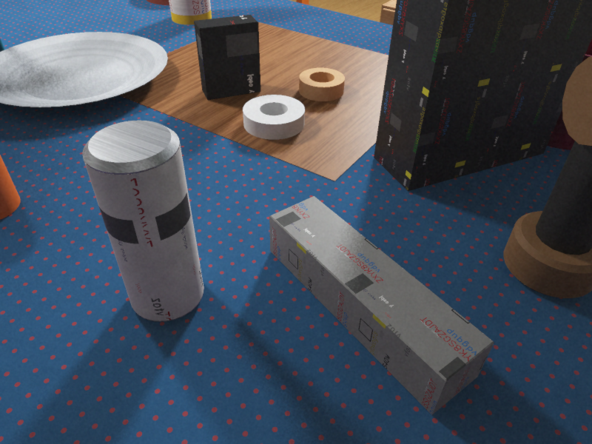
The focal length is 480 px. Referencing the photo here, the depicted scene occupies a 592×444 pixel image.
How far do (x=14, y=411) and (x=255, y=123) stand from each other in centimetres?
34.4

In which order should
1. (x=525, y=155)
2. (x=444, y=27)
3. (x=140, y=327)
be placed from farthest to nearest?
1. (x=525, y=155)
2. (x=444, y=27)
3. (x=140, y=327)

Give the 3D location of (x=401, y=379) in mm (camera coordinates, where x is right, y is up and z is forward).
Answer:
(66, -99, 300)

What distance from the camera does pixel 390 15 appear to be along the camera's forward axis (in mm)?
1620

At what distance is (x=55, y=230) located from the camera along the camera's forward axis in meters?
0.408

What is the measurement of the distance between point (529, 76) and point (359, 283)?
0.871ft

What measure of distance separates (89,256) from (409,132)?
11.56 inches

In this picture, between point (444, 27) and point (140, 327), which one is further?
point (444, 27)

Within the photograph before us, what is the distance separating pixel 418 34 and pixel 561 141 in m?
0.239

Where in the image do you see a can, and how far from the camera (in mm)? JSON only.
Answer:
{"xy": [147, 216], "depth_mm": 271}

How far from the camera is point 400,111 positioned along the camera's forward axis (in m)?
0.434

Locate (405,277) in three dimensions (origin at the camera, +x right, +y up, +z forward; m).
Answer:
(0.073, -0.038, 0.319)

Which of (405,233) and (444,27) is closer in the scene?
(444,27)

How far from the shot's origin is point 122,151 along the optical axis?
0.258m

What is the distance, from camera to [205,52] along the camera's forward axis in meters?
0.554

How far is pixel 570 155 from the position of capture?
0.322 meters

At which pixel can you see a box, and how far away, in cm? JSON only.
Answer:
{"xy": [229, 55], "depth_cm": 56.7}

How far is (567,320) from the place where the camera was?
344 mm

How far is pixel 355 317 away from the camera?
31.8 cm
